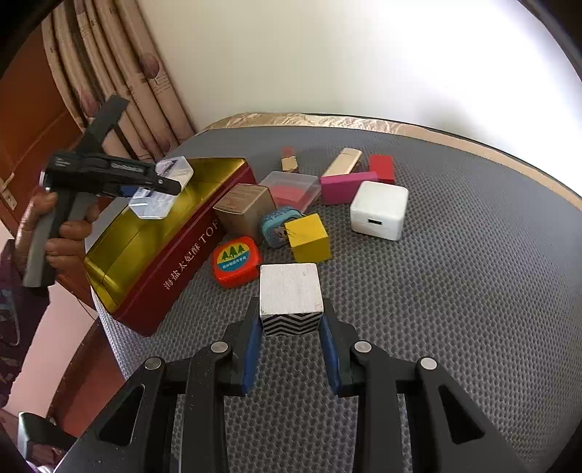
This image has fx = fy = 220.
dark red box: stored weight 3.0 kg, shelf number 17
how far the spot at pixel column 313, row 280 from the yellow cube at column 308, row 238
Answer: roughly 8 cm
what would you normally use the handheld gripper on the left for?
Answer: grabbing and picking things up
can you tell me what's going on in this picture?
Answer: a black gripper is lined up with a small white box on a grey textured table, with other little boxes and a dark red box with a gold inside nearby, while someone at the left holds another gripper.
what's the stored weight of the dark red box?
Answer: 3.0 kg
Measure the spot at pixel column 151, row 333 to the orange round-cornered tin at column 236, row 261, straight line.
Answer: roughly 13 cm
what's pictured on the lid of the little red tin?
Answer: green trees
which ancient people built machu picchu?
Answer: the inca built machu picchu in the 15th century.
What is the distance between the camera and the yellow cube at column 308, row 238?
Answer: roughly 18 cm
